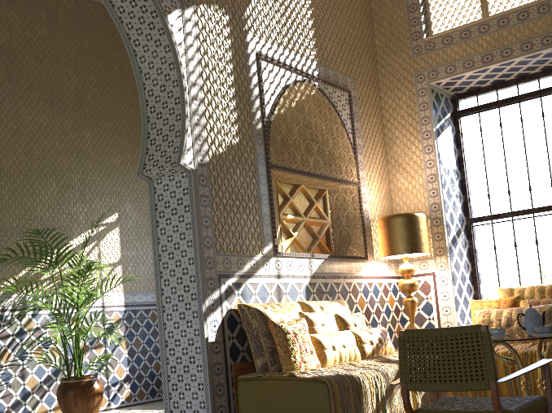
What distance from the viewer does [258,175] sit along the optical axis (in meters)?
9.12

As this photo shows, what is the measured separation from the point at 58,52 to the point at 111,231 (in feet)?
11.4

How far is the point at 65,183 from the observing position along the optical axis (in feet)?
42.6

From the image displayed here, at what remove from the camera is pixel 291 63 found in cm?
1024

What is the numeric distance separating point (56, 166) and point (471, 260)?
293 inches

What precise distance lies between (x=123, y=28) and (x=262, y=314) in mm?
3673

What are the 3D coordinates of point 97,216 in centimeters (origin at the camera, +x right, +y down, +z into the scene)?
(-338, 19, 1347)

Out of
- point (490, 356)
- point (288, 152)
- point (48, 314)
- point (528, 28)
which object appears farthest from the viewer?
point (48, 314)

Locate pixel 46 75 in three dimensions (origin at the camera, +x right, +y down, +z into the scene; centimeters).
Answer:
(-417, -239, 1309)

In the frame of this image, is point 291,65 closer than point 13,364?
Yes

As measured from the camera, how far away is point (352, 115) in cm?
1144

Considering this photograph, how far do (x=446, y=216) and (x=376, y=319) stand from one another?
6.74 feet

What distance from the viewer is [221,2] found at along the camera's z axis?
911 centimetres

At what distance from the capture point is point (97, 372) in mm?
12789

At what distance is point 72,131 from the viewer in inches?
526

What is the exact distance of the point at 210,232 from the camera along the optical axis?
8156 millimetres

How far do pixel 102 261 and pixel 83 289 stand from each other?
2525 mm

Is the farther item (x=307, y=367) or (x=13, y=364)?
(x=13, y=364)

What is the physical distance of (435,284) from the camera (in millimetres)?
11573

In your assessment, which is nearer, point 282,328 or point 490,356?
point 490,356

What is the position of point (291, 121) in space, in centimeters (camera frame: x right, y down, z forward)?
(21, -115, 999)

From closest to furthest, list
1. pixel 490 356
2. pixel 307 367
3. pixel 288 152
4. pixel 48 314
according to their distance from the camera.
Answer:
pixel 490 356, pixel 307 367, pixel 288 152, pixel 48 314

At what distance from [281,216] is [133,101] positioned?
6.27m
